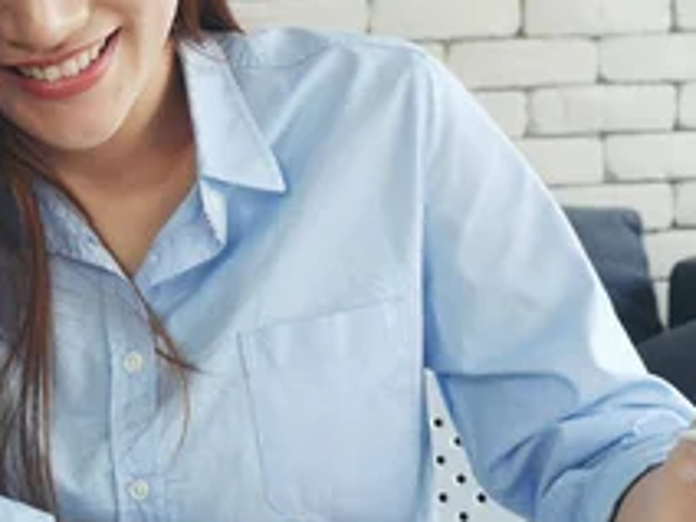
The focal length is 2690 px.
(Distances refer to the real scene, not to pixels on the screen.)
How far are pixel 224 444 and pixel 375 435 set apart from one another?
4.6 inches

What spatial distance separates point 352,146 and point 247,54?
11 centimetres

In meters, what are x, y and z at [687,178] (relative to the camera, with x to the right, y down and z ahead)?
(0.51, -0.12, 4.02)

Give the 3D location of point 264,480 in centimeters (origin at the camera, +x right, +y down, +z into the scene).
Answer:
(-6, 15, 189)

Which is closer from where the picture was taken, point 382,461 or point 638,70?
point 382,461

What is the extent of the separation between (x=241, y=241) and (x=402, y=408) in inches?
6.6

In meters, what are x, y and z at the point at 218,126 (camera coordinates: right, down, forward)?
(-0.09, -0.10, 1.90)

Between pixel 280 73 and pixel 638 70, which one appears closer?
pixel 280 73

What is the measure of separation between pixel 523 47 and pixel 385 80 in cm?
199

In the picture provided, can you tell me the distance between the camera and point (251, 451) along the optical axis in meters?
1.88

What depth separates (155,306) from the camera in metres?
1.89

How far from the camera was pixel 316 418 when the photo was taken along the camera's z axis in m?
1.90

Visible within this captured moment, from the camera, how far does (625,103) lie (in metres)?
3.97

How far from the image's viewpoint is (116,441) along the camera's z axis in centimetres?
185

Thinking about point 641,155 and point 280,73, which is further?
point 641,155

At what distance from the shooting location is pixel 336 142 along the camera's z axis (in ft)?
6.33

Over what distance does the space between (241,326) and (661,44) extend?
220cm

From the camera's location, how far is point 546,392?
190 cm

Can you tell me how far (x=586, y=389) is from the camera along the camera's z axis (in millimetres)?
1874

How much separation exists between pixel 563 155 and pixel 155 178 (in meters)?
2.07

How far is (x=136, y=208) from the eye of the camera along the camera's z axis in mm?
1927
